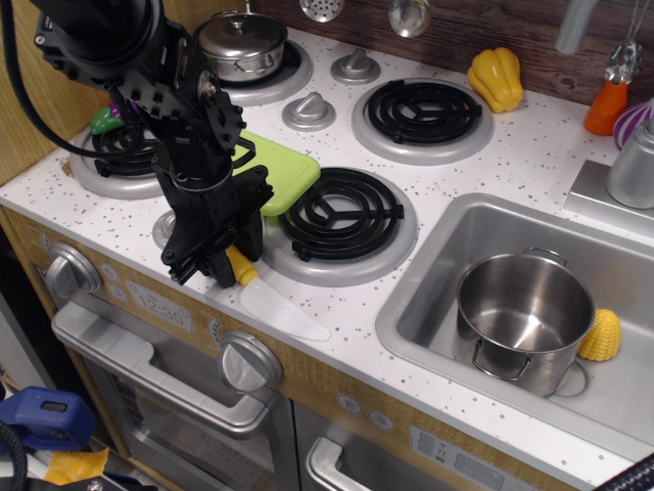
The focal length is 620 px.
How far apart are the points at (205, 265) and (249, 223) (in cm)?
4.3
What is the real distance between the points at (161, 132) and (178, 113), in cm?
3.3
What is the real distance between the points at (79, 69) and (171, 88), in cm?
4.2
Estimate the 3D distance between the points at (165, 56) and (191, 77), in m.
0.021
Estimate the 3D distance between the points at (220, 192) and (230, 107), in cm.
5.9
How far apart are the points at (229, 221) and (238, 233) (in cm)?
4.6
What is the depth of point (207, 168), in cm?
37.9
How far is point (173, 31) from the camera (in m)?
0.309
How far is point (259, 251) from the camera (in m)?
0.476
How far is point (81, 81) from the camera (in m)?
0.305
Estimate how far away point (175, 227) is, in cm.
42.2
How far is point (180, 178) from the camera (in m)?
0.387
